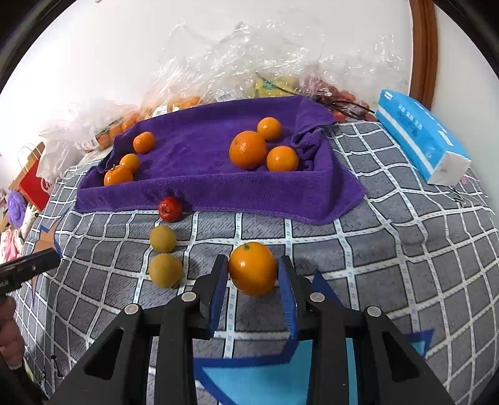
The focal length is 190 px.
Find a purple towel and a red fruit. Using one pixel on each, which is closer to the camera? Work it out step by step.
Purple towel: pixel (200, 150), depth ≈ 25.3 cm
Red fruit: pixel (170, 208), depth ≈ 16.7 cm
Depths: 16.7 < 25.3
Closer: red fruit
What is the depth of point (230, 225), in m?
0.17
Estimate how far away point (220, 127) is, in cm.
28.9
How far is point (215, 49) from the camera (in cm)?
29.1
